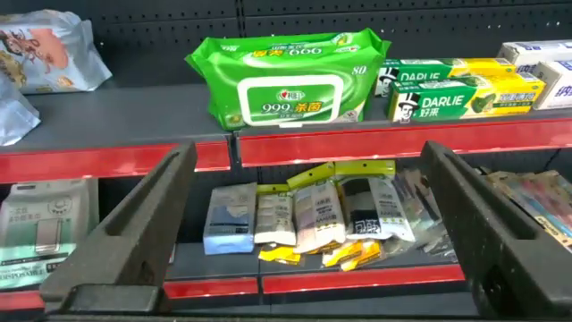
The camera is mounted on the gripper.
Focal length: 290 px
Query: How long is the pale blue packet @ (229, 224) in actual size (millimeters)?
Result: It's about 178 mm long.
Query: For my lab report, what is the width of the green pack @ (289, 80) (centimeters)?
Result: About 10.4 cm, judging by the image.
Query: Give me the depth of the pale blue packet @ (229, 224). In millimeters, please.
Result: 723 mm or so.
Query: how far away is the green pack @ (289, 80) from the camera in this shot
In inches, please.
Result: 12.4 in.
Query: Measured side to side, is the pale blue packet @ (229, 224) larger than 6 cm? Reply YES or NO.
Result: YES
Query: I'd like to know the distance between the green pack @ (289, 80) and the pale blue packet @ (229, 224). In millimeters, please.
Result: Straight line: 495 mm.
